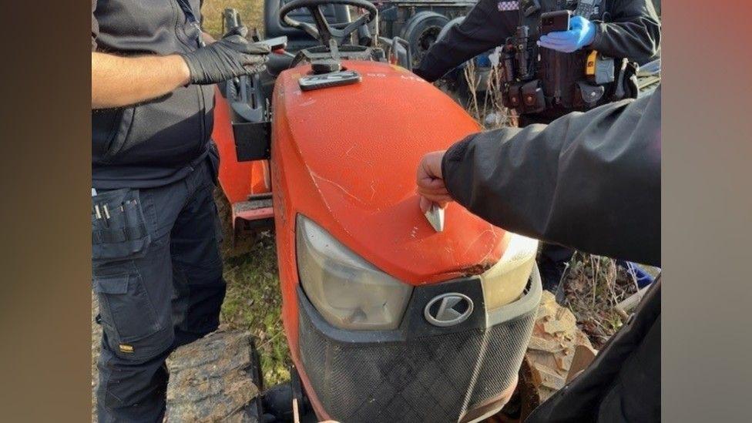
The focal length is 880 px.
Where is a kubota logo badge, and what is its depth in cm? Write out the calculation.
Pixel: (448, 309)
Edges: (424, 314), (471, 303)
Span in pixels = √((471 - 424)² + (314 - 303)²) = 48 px
True span ≈ 8.2 cm
Distance from the camera = focal length × true span / span in pixels = 880 × 8.2 / 48 = 150.3 cm
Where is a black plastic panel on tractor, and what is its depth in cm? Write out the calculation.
Pixel: (413, 363)
Edges: (307, 372), (524, 349)
Span in pixels = √((524 - 307)² + (372 - 349)²) = 218 px
True span ≈ 37.9 cm
Distance from the camera = focal length × true span / span in pixels = 880 × 37.9 / 218 = 153.0 cm
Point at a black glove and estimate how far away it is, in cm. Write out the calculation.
Pixel: (226, 58)
Edges: (189, 68), (268, 46)
Span in pixels = √((268 - 189)² + (68 - 46)²) = 82 px
True span ≈ 18.6 cm
Distance from the camera = focal length × true span / span in pixels = 880 × 18.6 / 82 = 199.6 cm
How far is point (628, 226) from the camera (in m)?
1.081
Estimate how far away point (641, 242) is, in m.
1.085
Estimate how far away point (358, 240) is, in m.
1.463
